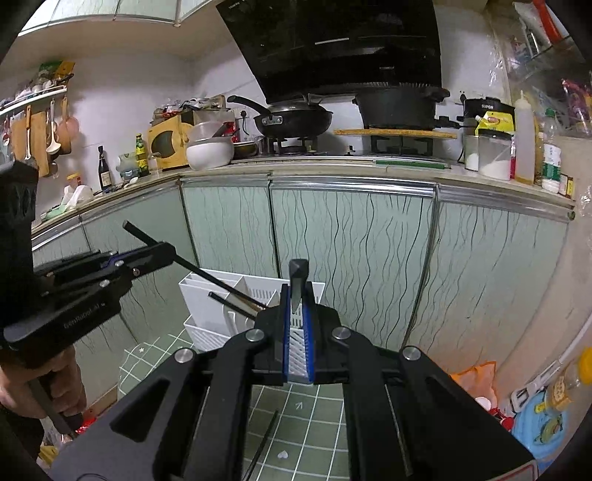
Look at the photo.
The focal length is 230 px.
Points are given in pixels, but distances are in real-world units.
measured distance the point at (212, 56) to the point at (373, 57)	113.9 centimetres.
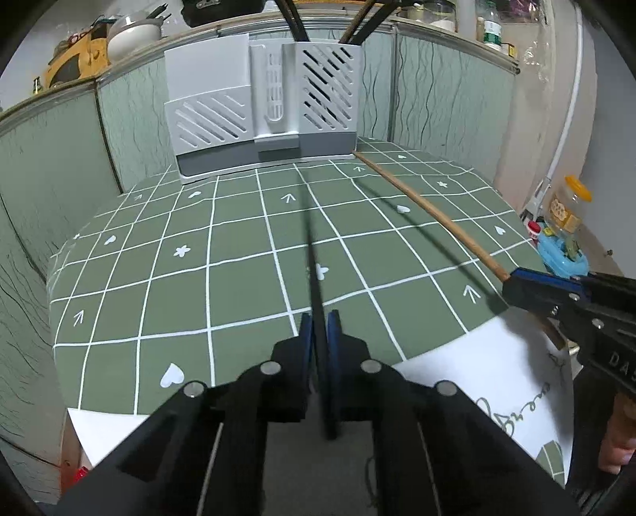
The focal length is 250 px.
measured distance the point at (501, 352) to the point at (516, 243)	13.7 centimetres.
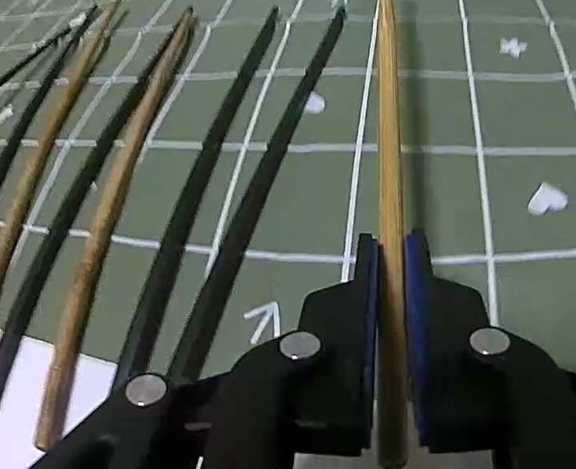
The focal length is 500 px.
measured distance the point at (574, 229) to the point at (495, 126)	5.9 centimetres.
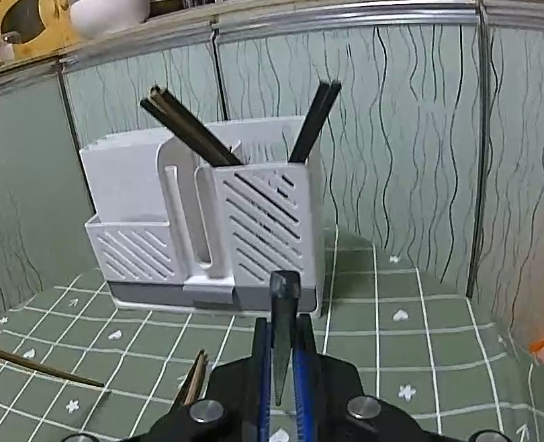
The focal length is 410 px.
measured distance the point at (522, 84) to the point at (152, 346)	59.0 centimetres.
